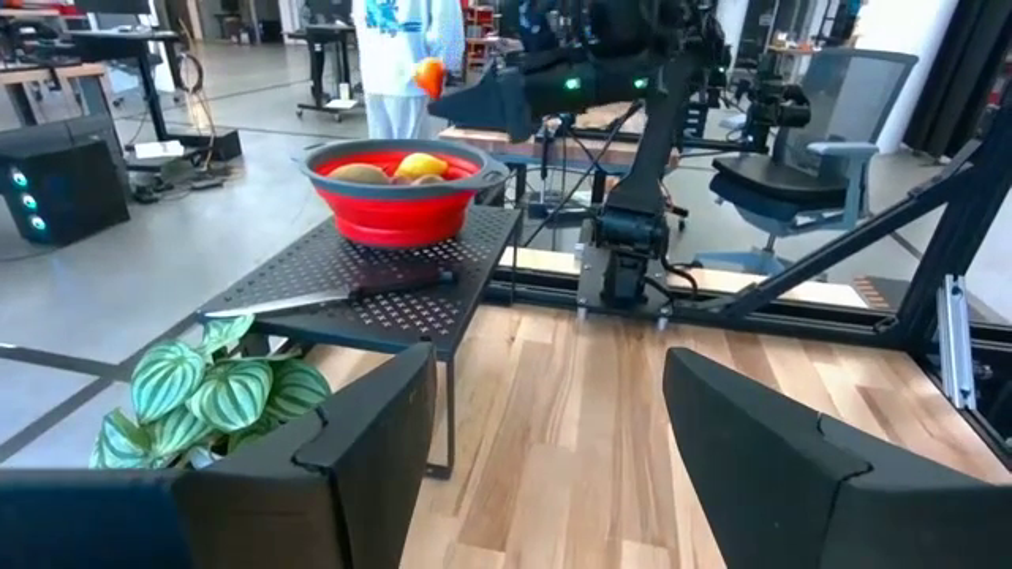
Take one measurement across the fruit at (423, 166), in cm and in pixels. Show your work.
Physical size: about 5.7 cm
Edges: (399, 166), (448, 166)
Size in the image = 448 - 399 = 49 px
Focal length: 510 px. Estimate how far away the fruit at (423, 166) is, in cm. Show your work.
Distance = focal length * physical size / size in the image = 510 * 5.7 / 49 = 59.3 cm
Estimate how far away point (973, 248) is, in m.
0.58
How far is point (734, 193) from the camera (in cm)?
243.9
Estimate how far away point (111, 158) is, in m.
3.26
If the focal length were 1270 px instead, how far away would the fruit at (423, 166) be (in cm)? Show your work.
Distance = focal length * physical size / size in the image = 1270 * 5.7 / 49 = 147.7 cm
